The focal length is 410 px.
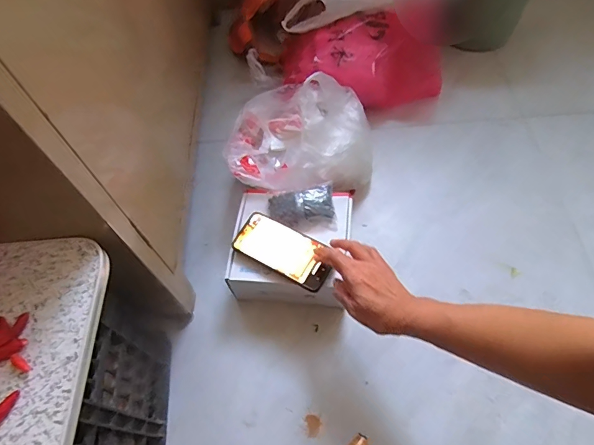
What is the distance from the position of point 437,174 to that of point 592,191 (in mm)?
311

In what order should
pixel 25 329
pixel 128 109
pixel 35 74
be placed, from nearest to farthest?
pixel 25 329, pixel 128 109, pixel 35 74

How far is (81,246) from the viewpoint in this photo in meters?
0.460

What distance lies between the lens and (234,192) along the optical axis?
866 mm

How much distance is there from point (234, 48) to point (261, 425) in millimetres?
901

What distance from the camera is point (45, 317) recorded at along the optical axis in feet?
1.374

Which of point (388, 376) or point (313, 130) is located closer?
point (388, 376)

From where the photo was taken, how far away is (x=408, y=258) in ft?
2.486

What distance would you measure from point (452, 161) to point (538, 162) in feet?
0.584

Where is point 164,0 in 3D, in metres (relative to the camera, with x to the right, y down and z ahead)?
(-0.297, -0.497, 0.916)

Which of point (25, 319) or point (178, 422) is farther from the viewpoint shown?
point (178, 422)

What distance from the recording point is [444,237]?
31.04 inches

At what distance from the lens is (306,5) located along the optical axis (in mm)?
921

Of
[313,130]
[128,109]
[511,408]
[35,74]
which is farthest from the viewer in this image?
[35,74]

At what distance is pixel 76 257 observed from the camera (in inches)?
17.83

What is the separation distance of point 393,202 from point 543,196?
1.003 ft

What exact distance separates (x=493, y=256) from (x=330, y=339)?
0.347m

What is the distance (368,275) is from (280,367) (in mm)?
243

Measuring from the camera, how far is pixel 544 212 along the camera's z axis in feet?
2.675

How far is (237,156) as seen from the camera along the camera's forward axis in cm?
74.6

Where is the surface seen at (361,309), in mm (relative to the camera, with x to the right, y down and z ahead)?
(83, 111, 525)

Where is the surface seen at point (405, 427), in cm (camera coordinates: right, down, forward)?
(16.4, 30.9, 61.8)

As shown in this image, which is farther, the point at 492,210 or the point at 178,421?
the point at 492,210
